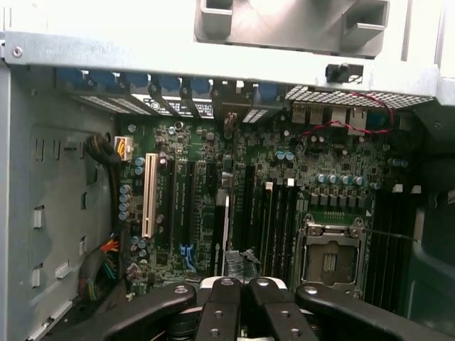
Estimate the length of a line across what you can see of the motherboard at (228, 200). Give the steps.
Real span ≈ 27.1 cm
Edges: (119, 200), (374, 200)
Span in pixels = 374 − 119 = 255 px
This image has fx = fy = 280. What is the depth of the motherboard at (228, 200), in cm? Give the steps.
Distance = focal length × real span ÷ span in pixels = 280 × 27.1 ÷ 255 = 29.8 cm
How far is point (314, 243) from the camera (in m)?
0.298
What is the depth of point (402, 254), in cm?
30.7
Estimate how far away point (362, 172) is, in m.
0.301
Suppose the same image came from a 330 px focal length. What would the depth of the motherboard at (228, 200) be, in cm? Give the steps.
Distance = focal length × real span ÷ span in pixels = 330 × 27.1 ÷ 255 = 35.1 cm
